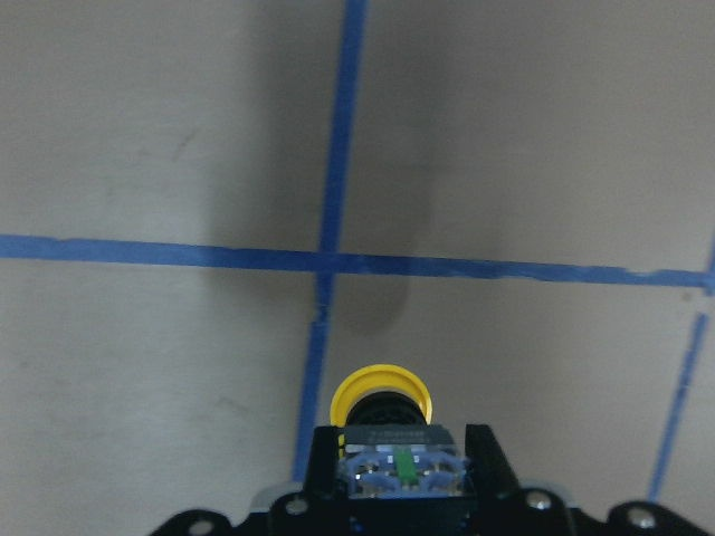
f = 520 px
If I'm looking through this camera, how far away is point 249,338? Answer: 10 in from the camera.
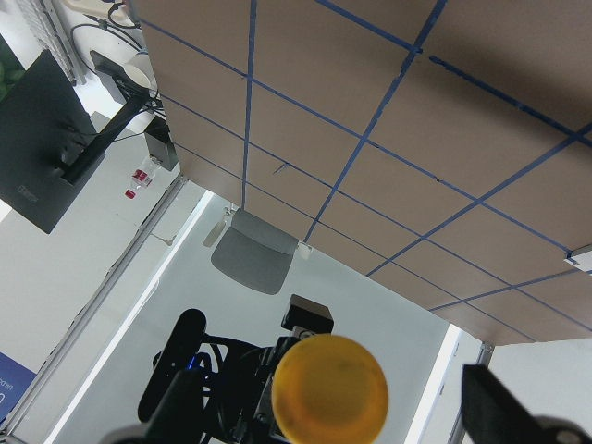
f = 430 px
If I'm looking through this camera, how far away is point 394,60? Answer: 24 in from the camera.
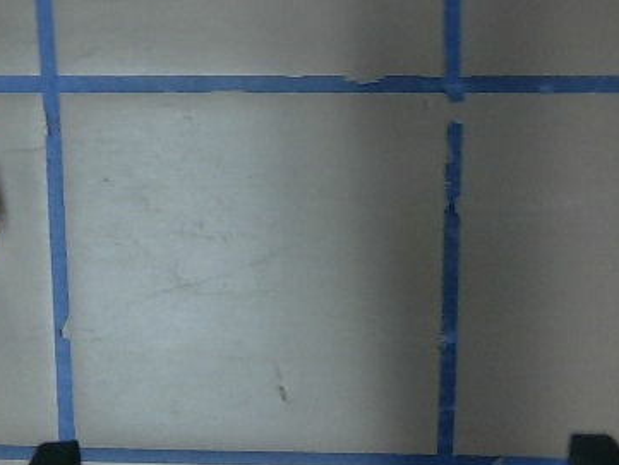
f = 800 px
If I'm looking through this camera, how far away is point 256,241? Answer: 19 in from the camera.
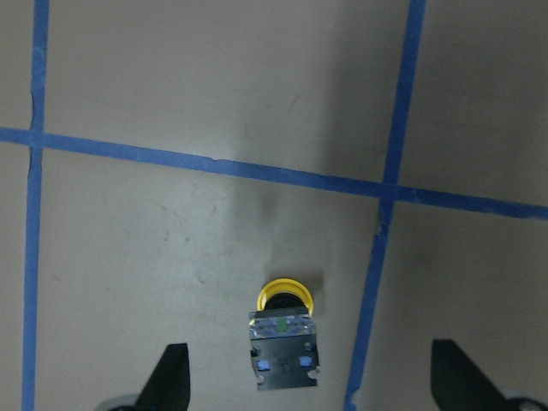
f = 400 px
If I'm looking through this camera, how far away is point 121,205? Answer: 11 in from the camera.
